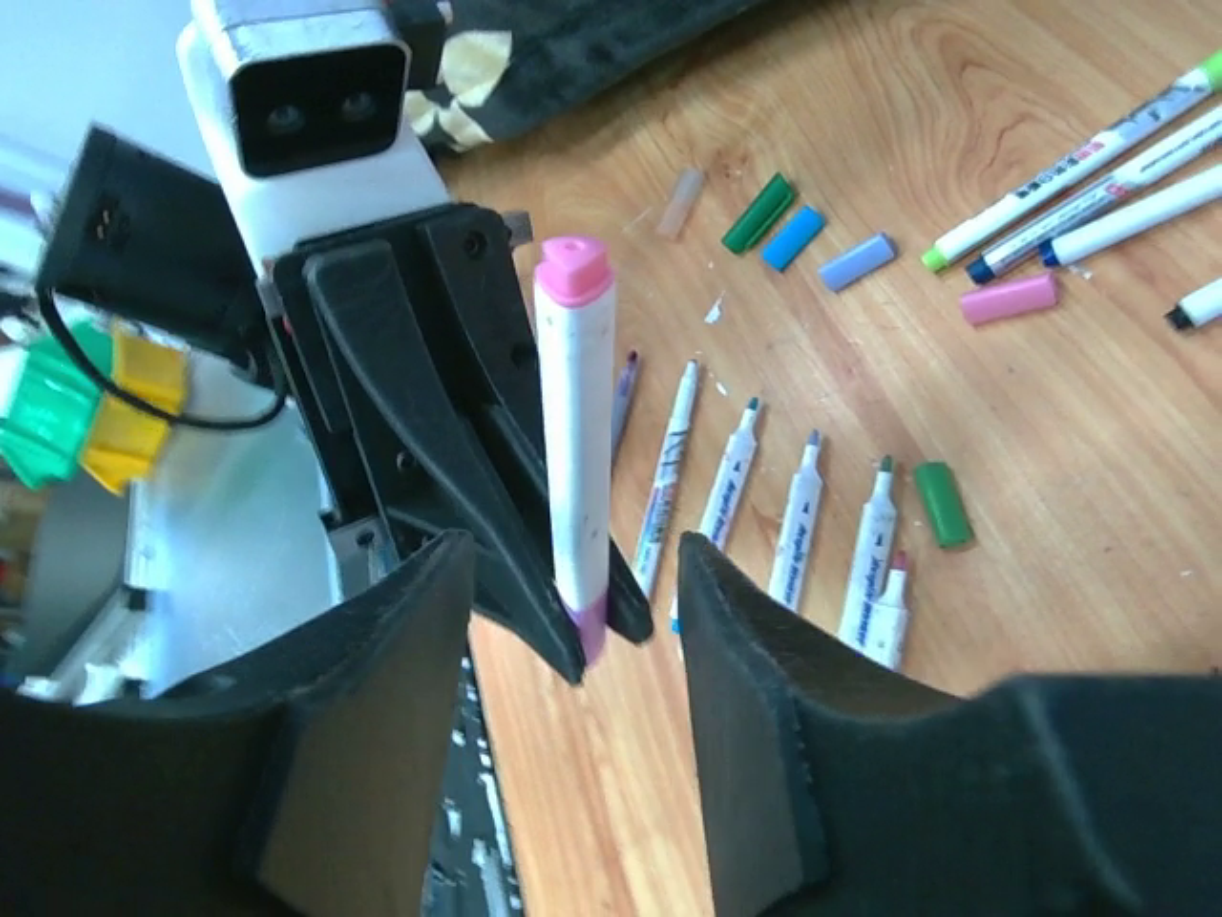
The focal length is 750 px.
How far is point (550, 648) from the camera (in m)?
0.185
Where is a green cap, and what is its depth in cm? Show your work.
Position in the image: (936, 478)
Edge pixels: (927, 462), (959, 544)
Size in pixels = sqrt((959 - 927)^2 + (544 - 462)^2) = 88 px
Actual size: about 3.2 cm
Distance from the camera = focal length * actual size / size in pixels = 750 * 3.2 / 88 = 27.3 cm
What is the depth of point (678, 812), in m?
0.317
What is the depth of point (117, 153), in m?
0.225
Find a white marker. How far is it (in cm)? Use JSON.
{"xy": [575, 281], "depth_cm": 11.4}
